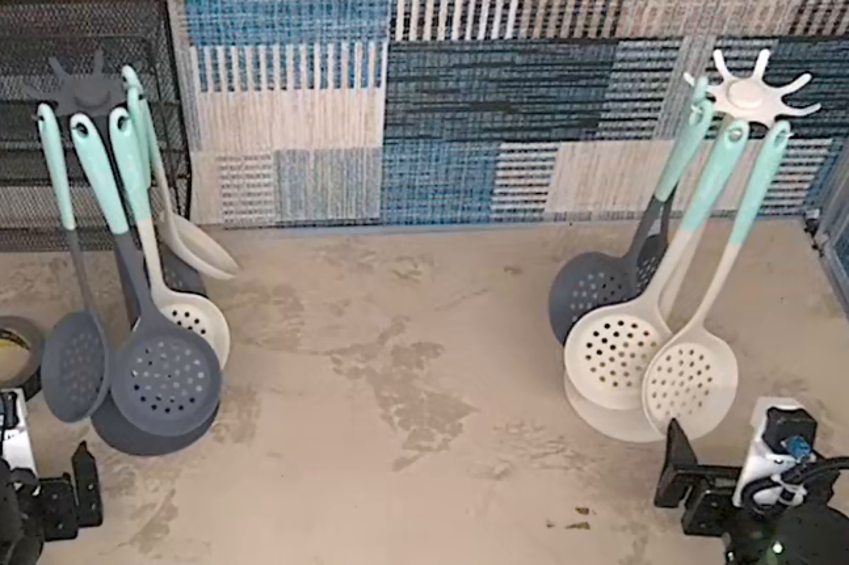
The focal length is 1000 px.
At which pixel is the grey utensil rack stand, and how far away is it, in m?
(91, 93), 0.762 m
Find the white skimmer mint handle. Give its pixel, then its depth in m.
(201, 249), 1.065 m
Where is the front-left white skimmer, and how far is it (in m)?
(192, 323), 0.955 m
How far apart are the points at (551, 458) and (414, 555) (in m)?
0.186
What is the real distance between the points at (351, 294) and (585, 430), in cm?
31.2
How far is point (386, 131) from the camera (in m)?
1.163
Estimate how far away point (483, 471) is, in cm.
101.9
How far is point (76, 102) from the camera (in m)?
0.763
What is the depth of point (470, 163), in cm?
120.2
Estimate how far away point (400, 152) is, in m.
1.188
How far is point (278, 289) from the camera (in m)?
1.171
